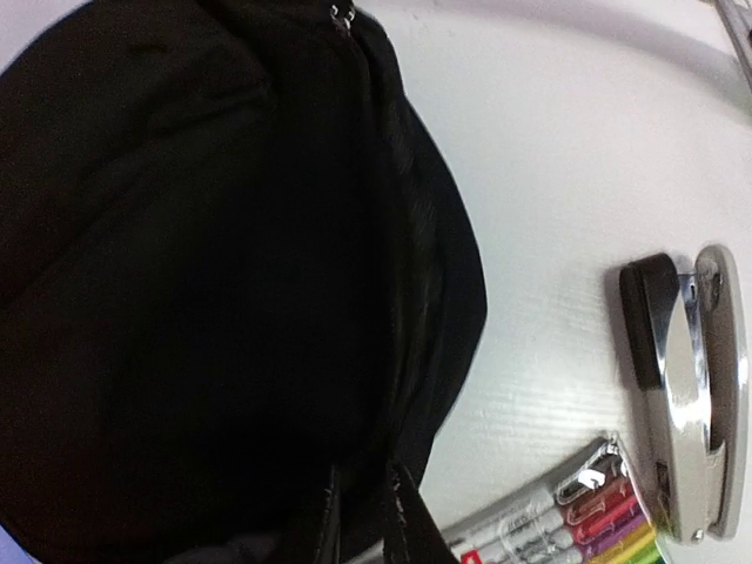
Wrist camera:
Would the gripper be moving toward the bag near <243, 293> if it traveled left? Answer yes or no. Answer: Yes
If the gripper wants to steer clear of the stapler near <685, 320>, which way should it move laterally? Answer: Left
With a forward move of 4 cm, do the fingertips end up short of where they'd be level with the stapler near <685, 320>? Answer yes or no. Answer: Yes
